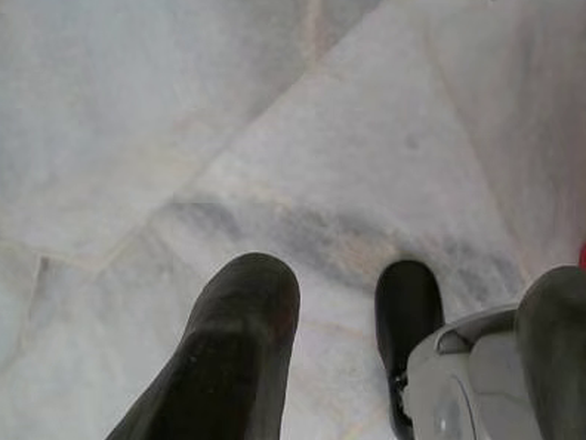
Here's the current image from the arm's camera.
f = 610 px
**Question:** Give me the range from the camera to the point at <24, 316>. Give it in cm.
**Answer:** 69.5 cm

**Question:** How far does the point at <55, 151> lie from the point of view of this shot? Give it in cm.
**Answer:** 69.5 cm

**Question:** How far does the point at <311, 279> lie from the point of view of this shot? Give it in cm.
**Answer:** 65.3 cm

